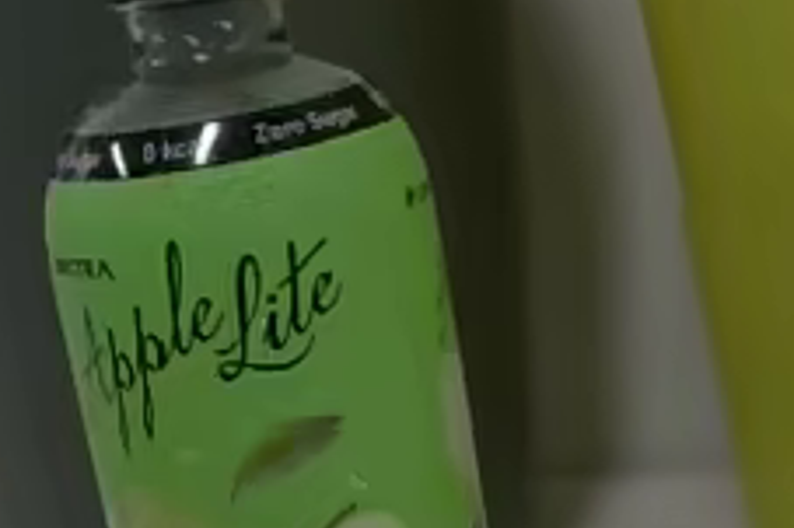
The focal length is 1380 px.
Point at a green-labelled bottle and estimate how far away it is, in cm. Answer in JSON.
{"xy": [253, 295], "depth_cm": 20.1}
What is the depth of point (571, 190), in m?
0.444
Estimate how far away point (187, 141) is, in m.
0.202
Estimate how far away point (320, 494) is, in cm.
20.9
